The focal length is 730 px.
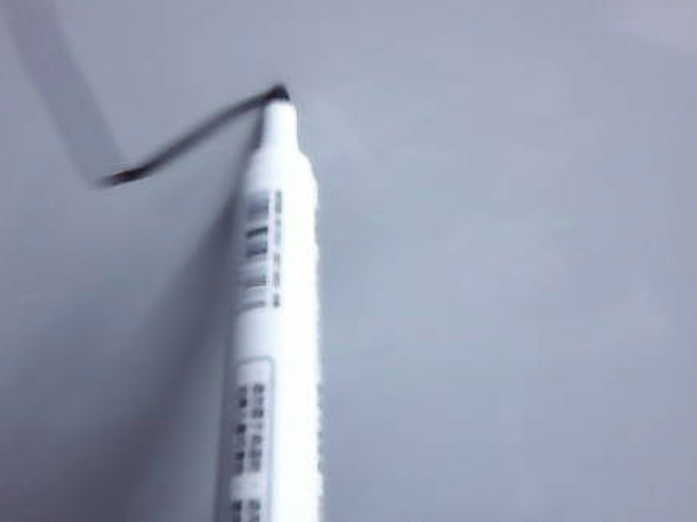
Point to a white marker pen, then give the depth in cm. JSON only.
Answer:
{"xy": [272, 402], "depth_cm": 10.1}

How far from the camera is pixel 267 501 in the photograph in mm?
93

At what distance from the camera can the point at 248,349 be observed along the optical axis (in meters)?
0.11

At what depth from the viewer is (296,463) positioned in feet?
0.32

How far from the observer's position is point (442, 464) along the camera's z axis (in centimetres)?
17.0

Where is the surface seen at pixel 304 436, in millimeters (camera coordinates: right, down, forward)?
(-6, 25, 101)

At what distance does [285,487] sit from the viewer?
95mm

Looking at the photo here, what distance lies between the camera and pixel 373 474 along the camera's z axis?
6.68 inches

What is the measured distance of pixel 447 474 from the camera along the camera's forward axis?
6.72 inches

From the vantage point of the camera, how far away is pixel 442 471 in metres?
0.17
